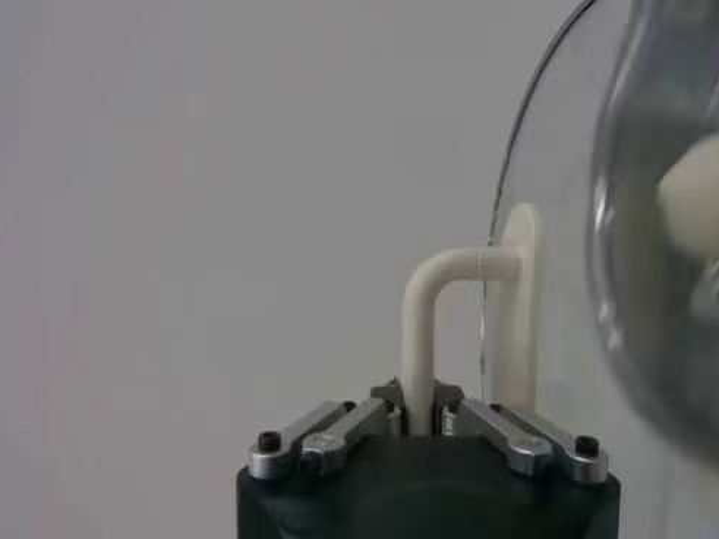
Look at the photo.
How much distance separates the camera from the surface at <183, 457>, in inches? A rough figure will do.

Depth: 21 inches.

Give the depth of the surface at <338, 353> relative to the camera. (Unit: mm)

It's roughly 528 millimeters from the lens.

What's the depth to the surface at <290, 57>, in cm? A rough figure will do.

I'd estimate 55 centimeters.

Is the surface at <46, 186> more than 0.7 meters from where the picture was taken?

no

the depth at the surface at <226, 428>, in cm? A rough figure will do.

I'd say 53 centimeters.

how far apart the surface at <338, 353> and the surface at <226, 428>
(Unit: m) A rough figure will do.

About 0.15 meters apart.

